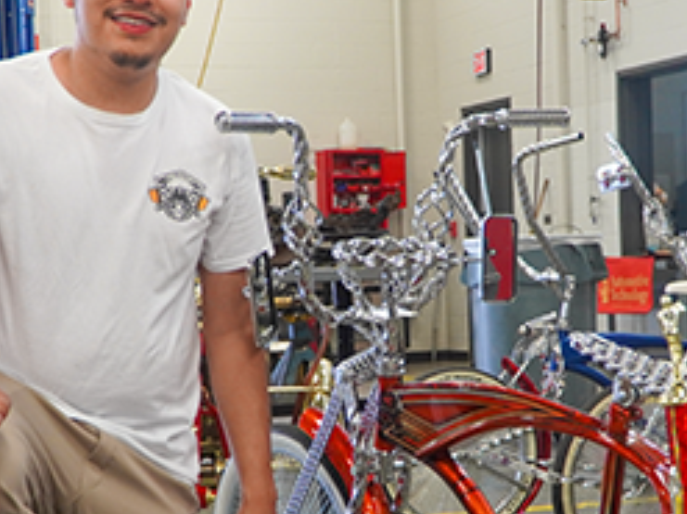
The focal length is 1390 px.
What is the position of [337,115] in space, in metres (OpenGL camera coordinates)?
(-0.04, 1.18, -11.74)

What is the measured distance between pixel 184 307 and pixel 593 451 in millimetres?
1886

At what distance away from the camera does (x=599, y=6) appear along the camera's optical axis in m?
9.91

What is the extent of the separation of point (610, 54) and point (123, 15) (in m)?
8.37

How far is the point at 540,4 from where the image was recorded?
10.3m

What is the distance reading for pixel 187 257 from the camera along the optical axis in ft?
6.49

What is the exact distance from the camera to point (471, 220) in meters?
2.81

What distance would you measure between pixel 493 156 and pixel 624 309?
7511mm

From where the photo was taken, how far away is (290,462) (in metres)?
2.55

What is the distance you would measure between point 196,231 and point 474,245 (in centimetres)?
236

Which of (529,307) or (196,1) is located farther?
(196,1)

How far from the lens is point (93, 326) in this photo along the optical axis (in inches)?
74.6

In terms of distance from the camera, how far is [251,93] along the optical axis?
11.5 metres

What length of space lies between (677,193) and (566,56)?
1336 millimetres

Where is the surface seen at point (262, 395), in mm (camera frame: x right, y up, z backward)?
(-116, -202, -2026)

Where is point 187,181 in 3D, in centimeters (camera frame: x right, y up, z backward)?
(-22, 10, -197)

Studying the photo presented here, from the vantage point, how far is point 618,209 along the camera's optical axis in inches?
383

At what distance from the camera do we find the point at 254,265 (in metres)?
2.23

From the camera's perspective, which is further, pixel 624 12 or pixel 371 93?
pixel 371 93

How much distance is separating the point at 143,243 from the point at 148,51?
258mm

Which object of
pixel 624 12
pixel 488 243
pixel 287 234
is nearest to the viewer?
pixel 287 234

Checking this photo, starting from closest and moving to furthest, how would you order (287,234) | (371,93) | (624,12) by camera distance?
(287,234), (624,12), (371,93)

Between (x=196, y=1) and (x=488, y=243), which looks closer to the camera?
(x=488, y=243)
